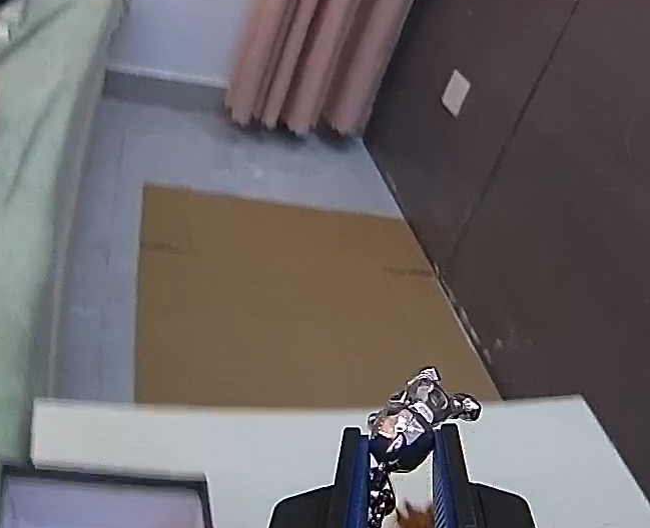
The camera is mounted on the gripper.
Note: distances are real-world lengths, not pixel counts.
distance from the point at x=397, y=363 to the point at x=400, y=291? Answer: approx 23.3 centimetres
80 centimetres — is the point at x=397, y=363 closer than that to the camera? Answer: no
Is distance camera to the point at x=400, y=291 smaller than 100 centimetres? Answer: no
